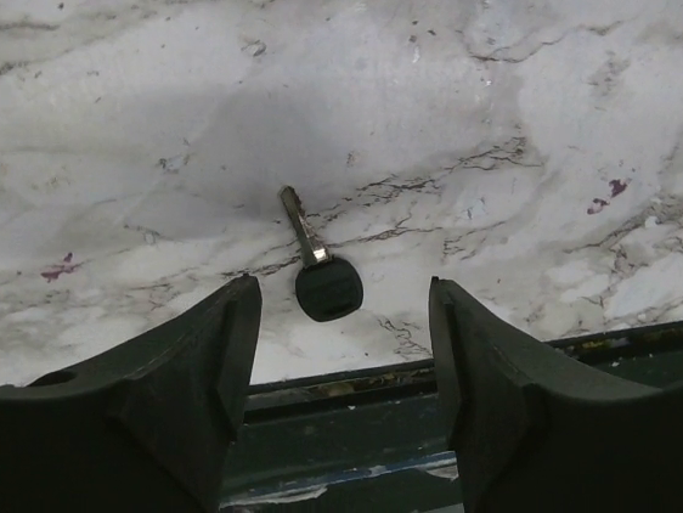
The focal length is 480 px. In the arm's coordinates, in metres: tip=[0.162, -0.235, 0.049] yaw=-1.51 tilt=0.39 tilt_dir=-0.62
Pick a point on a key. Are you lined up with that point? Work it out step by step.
Key: at (329, 287)
Spot straight below the gripper: (321, 223)
Offset right in the picture ≈ 0.001 m
Offset up in the picture ≈ -0.027 m
Picture right, in the arm's axes = (cos(yaw), sin(yaw)) = (cos(-1.51), sin(-1.51)) = (0.061, -0.998)
Picture up, in the arm's axes = (-sin(yaw), cos(yaw)) = (0.998, 0.061)
Move = offset right × picture right + offset up × picture up = 0.001 × (0.061, -0.998) + (-0.027) × (0.998, 0.061) = (-0.027, -0.003) m
New position = tip + move = (0.162, -0.235) + (-0.027, -0.003) = (0.135, -0.238) m
Length of the move = √((-0.027)² + (-0.003)²) = 0.027 m
Lined up (within 0.02 m)? 0.027 ≥ 0.02, so no
